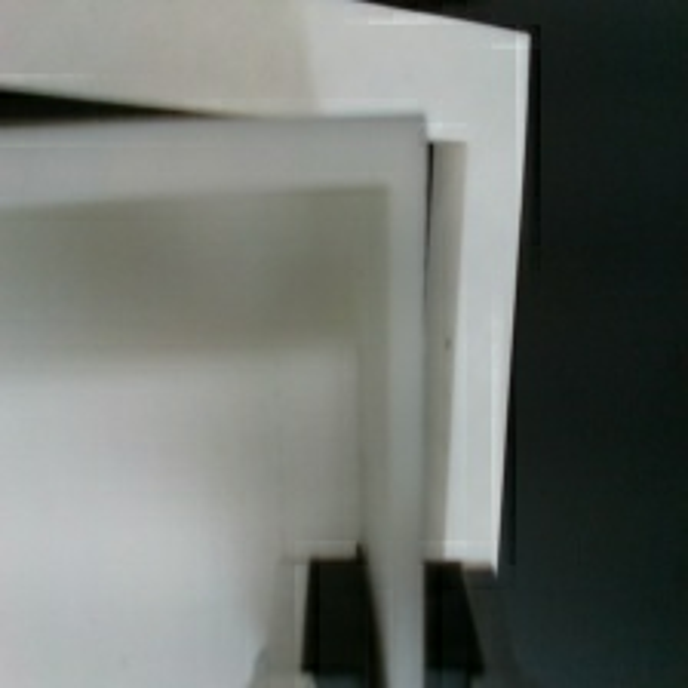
So how far away from us is pixel <578, 305> in this picture? No need to be exact. Don't use digits. Twenty centimetres.
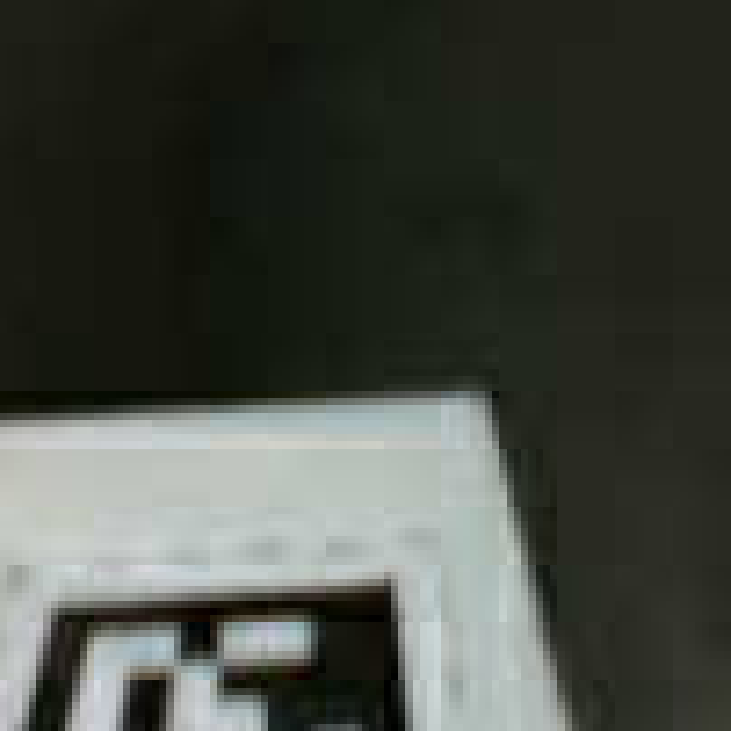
So how far away from us is pixel <488, 307> in this picture? No need to be exact. Don't use digits. Thirteen centimetres.
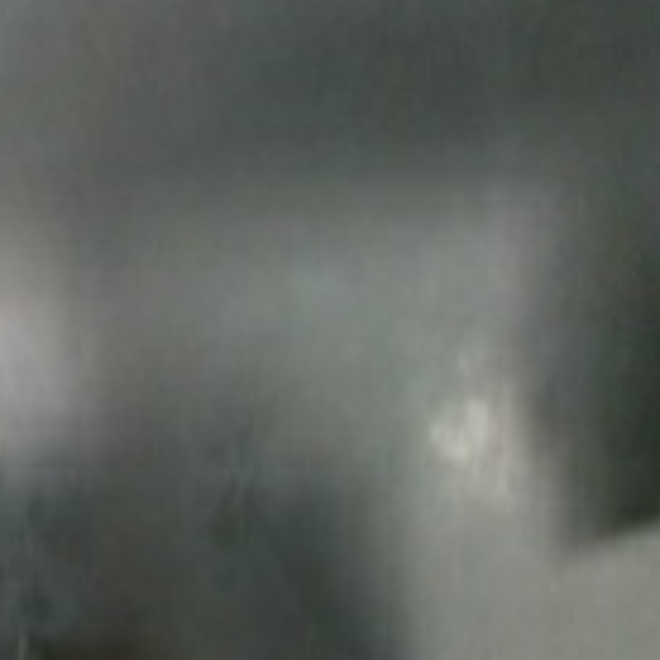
So how far away from us is pixel <356, 404> in this picture? No need to be exact. Don't use digits. Nine centimetres.
